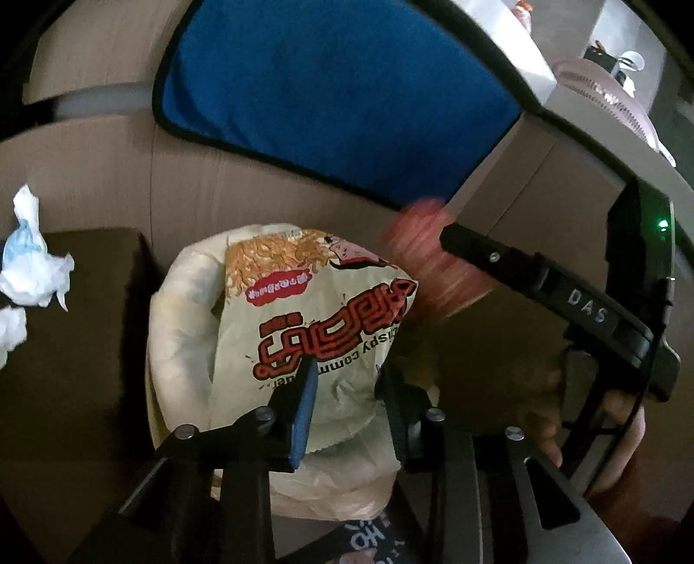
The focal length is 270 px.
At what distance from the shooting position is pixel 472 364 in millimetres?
371

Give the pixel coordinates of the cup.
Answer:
[433,264]

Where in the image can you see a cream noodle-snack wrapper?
(317, 316)

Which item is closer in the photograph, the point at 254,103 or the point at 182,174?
the point at 254,103

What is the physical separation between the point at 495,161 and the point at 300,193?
27.6 centimetres

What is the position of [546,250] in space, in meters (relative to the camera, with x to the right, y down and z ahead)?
(0.259, -0.056, 0.275)

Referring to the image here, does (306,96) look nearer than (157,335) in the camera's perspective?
No

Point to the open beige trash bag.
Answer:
(182, 330)

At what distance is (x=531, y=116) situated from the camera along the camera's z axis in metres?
0.244

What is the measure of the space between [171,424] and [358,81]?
10.51 inches

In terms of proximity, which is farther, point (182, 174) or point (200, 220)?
point (200, 220)

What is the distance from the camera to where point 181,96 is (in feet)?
0.385

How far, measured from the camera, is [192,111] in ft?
0.429

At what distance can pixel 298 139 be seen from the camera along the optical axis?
0.620ft

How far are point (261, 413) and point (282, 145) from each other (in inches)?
7.60

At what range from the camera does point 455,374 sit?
1.295 ft

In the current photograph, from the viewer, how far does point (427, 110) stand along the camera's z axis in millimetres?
204

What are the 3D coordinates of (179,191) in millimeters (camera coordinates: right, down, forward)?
(-145, -87, 185)

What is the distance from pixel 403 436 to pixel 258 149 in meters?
0.212

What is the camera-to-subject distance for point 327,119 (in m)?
0.184
